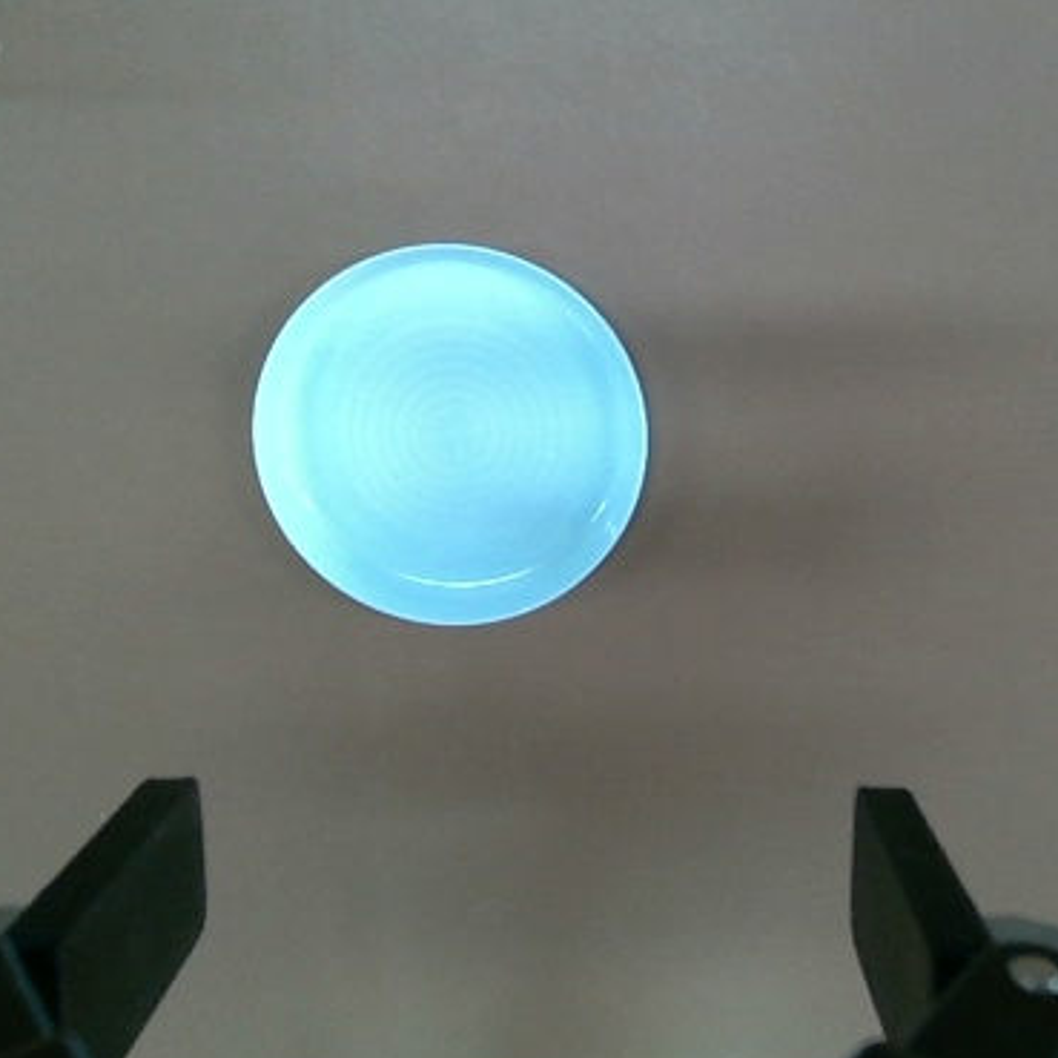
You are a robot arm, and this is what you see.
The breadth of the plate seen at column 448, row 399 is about 19 centimetres.
